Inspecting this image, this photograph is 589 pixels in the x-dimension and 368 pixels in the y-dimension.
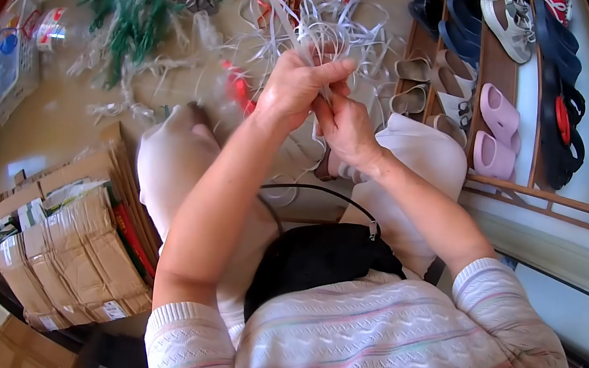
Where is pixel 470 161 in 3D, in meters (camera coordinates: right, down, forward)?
(0.387, -0.055, 0.449)

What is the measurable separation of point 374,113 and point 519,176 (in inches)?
20.45

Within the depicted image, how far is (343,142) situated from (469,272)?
0.712ft

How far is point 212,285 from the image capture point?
25.0 cm

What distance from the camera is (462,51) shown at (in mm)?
576

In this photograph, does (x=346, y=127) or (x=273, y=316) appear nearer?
(x=273, y=316)

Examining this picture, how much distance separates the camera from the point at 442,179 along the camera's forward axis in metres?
0.388

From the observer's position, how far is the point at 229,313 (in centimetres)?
31.5

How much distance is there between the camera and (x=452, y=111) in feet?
1.962

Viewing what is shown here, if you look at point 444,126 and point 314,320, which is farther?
point 444,126

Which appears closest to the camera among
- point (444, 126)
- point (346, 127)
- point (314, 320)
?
point (314, 320)

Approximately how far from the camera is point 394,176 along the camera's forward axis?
11.00 inches

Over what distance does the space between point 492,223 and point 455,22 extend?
2.130 feet

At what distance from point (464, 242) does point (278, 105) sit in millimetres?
276

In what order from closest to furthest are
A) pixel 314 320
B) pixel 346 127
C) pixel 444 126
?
pixel 314 320, pixel 346 127, pixel 444 126

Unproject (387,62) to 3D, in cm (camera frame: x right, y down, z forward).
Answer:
(32.5, -44.0, 76.9)

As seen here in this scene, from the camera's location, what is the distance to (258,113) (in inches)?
9.39

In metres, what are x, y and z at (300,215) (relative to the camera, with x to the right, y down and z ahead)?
(0.021, 0.112, 0.872)

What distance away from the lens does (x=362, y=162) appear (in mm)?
285

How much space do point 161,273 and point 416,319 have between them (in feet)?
0.851

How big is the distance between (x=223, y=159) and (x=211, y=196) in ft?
0.127

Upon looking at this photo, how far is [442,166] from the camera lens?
385 millimetres
